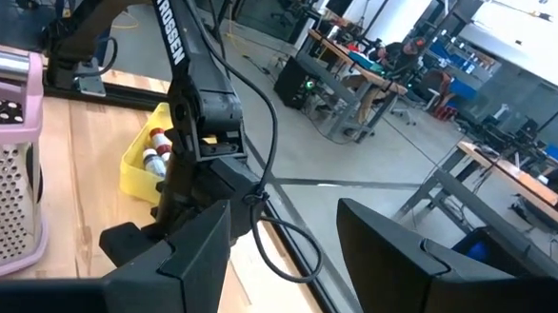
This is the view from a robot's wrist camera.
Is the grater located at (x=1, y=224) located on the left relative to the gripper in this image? yes
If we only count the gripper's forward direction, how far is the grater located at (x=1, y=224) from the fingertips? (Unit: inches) 7.2 in
